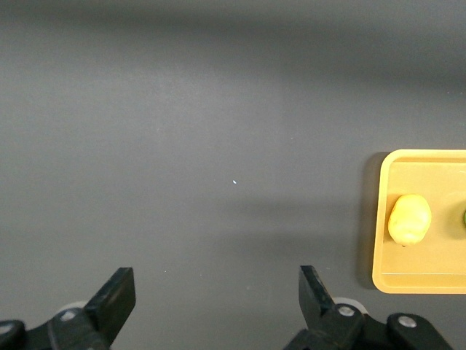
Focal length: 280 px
Q1. For someone facing the lens head-on, which arm, left or right, could reach the lumpy yellow potato without crossing their body?
A1. left

Q2. Suppose two grippers wait at opposite side edges of the image. Which one, left or right, has the shorter reach to the lumpy yellow potato?
A2. right

Q3. Looking at this photo directly, which side of the picture is the tray at 431,266 on, right or left?
A3. right

